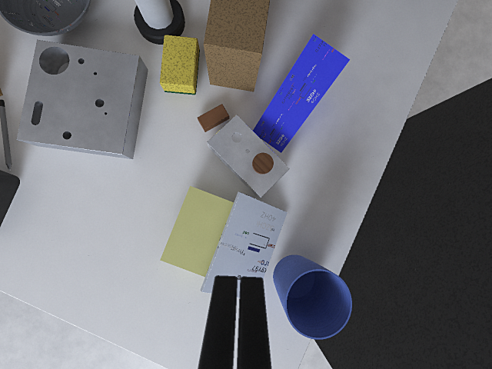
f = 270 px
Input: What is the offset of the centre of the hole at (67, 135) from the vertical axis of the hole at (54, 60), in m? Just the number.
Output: 0.128
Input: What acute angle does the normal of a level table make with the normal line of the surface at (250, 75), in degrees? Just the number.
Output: 90
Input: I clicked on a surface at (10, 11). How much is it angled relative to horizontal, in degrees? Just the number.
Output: 55
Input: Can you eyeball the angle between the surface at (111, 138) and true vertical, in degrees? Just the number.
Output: 90
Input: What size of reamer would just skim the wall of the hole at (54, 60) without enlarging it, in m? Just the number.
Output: 0.048
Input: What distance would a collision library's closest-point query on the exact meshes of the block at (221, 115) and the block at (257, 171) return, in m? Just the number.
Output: 0.013
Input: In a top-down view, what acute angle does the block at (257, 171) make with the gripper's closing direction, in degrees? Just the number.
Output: 43
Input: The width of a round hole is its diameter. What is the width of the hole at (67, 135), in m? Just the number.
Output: 0.014
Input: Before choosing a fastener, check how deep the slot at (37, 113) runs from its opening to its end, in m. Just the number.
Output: 0.018
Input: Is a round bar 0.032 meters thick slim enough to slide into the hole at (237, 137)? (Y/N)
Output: N.
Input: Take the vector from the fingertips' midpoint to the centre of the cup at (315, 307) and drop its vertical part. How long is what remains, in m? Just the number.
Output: 0.150
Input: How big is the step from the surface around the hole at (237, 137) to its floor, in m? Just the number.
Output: 0.003
